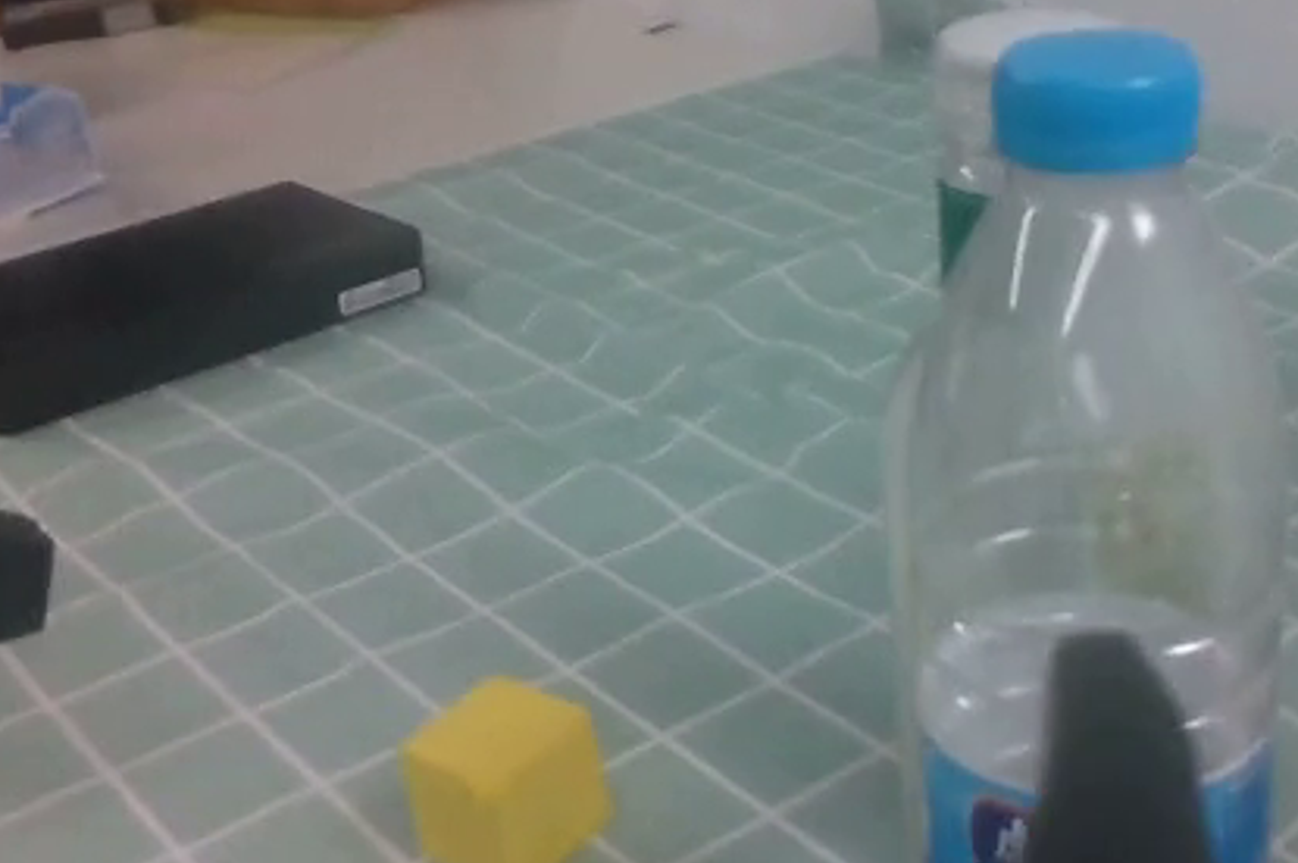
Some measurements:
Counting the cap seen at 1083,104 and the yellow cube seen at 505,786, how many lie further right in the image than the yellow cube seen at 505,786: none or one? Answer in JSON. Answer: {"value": "one"}
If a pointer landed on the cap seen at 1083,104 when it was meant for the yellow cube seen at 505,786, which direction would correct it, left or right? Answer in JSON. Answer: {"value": "left"}
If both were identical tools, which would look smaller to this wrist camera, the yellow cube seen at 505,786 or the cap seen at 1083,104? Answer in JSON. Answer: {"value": "the yellow cube"}
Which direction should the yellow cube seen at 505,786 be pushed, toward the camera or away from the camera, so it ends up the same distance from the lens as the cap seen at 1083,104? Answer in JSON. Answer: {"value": "toward the camera"}
